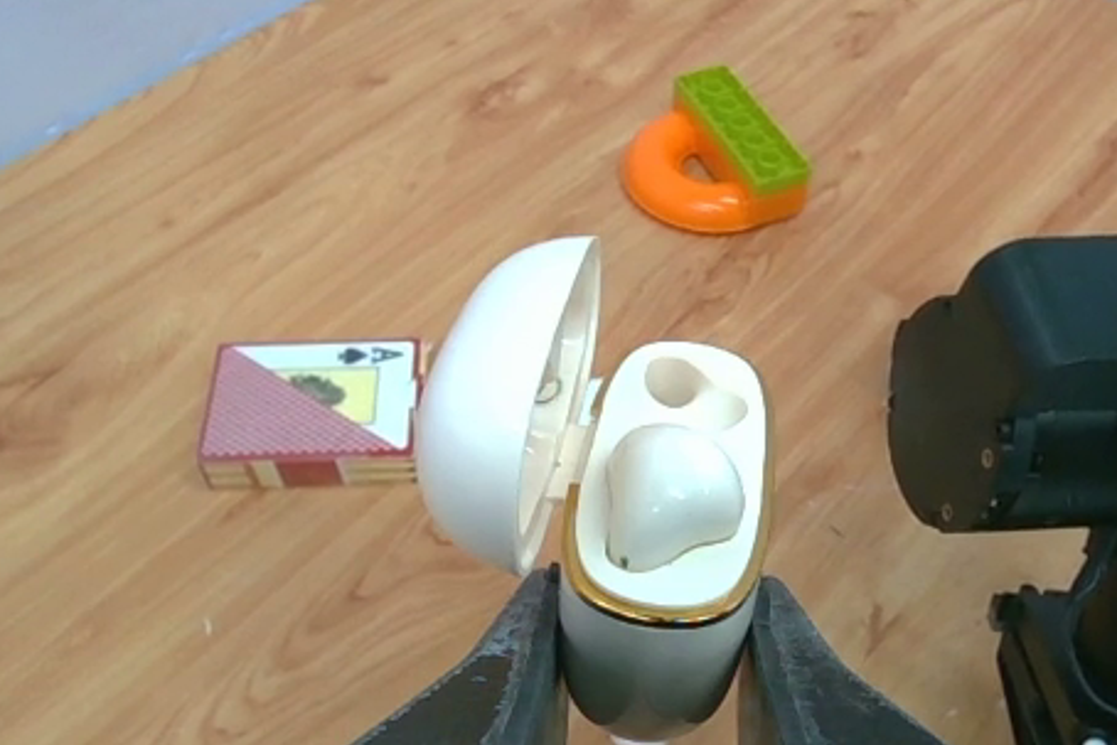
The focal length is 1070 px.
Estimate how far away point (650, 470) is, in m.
0.113
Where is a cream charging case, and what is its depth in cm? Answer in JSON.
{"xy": [653, 461], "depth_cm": 11.3}
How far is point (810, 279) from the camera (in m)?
0.546
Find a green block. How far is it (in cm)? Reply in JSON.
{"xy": [717, 102], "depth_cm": 57.2}
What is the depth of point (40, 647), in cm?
40.9
